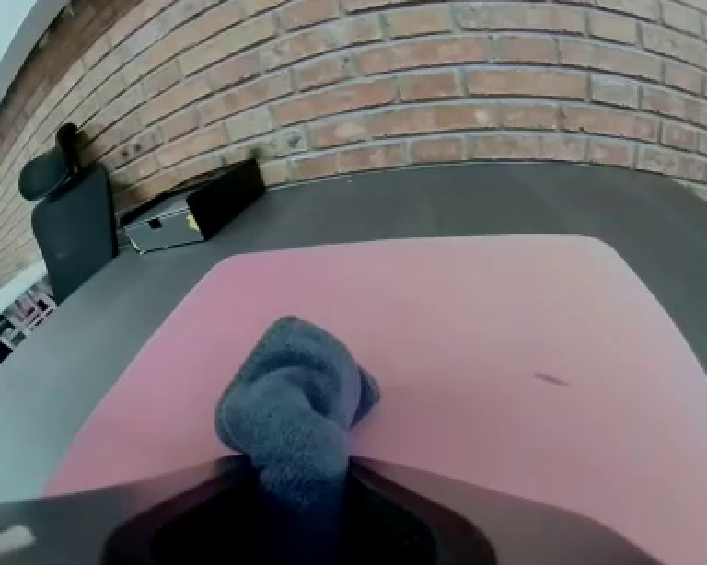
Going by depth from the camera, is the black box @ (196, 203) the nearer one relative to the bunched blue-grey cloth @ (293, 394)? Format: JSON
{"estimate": false}
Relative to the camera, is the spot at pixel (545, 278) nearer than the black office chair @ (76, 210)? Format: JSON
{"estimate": true}
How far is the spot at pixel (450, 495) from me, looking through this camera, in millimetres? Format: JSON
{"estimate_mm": 60}
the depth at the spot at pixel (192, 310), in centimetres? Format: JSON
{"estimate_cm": 25.4}
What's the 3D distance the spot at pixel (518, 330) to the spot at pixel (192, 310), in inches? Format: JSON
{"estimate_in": 11.2}
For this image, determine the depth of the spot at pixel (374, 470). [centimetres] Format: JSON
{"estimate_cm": 7.7}
